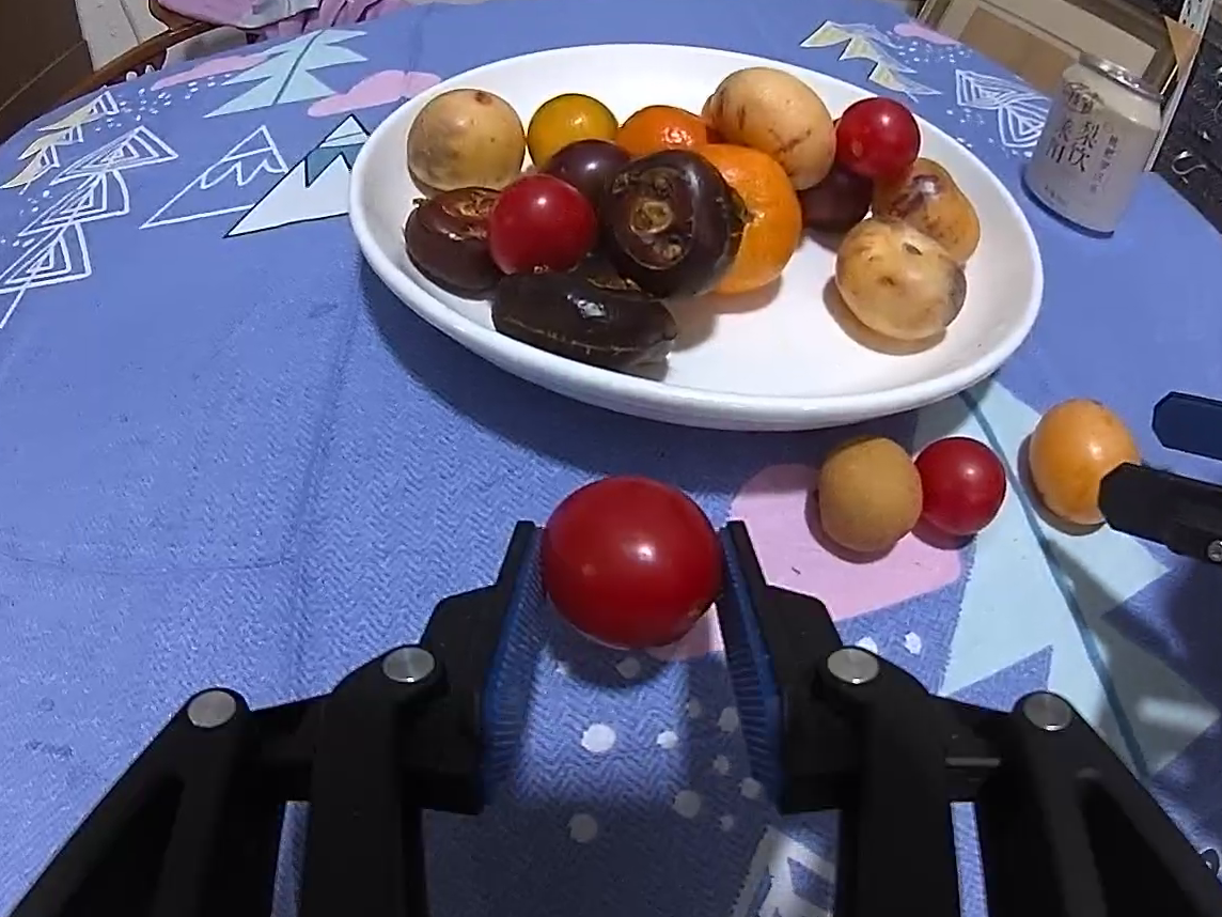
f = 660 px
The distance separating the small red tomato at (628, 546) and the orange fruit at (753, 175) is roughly 12.5 cm.
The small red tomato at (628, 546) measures 3.1 cm across.
